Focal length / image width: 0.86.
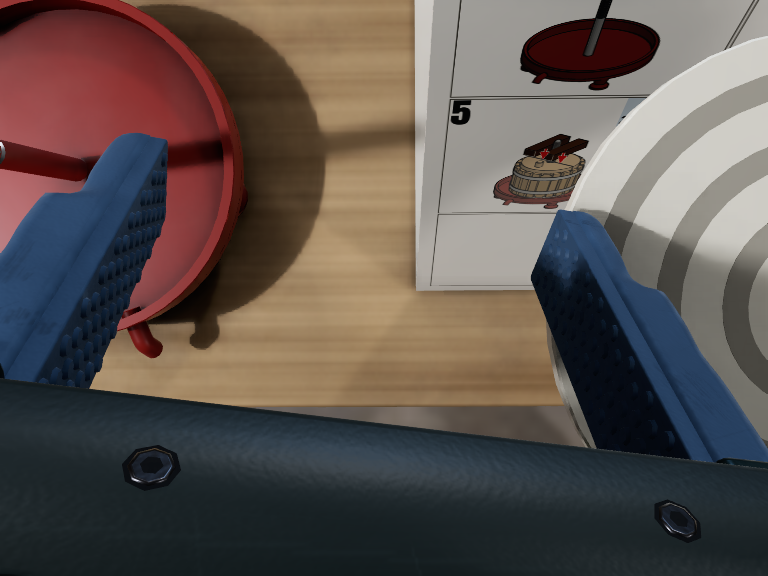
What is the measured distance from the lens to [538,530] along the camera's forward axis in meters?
0.061

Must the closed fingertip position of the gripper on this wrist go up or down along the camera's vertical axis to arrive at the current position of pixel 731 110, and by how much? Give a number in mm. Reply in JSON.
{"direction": "up", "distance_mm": 25}

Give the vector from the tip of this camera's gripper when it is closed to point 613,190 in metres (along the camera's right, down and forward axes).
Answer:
(0.059, -0.006, 0.006)

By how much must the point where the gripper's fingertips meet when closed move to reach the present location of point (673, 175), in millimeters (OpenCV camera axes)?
(73, -10, 6)

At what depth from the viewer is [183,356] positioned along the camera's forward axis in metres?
0.445

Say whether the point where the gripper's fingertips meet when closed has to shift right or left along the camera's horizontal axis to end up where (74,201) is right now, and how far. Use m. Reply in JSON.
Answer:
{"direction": "left", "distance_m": 0.047}

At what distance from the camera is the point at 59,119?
0.399 m

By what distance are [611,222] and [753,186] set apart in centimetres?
3.4

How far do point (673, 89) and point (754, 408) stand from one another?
7.9 cm

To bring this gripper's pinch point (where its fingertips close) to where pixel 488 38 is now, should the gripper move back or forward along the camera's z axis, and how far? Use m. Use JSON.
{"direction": "forward", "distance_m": 0.089}

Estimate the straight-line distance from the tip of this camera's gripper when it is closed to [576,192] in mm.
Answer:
51

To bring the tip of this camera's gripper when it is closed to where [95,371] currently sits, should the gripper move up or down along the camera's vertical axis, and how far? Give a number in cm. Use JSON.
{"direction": "down", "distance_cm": 3.0}

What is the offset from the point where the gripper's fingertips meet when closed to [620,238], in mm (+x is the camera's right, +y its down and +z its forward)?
(61, 5, 7)

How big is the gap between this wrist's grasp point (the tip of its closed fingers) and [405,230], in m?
0.286

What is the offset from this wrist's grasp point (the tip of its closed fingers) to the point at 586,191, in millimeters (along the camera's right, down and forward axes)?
(53, -6, 6)

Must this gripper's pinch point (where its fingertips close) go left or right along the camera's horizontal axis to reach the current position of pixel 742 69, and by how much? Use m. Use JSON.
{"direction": "right", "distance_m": 0.089}

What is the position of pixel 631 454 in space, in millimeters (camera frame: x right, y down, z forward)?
(27, 18, 72)

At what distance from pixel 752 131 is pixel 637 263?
41 millimetres

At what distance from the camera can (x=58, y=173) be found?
14.57 inches

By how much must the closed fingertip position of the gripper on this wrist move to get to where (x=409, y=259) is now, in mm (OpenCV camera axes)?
(21, -2, 286)
